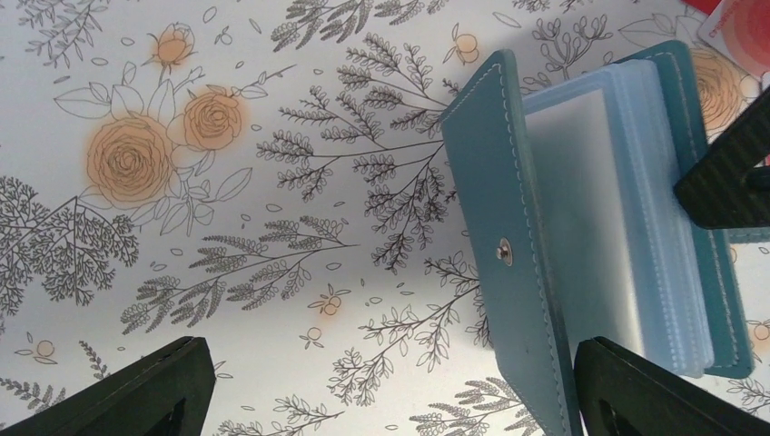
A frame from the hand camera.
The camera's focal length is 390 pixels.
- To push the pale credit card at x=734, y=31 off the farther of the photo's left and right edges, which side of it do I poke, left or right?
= right
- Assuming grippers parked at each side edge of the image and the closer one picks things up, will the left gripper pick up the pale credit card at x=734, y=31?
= no
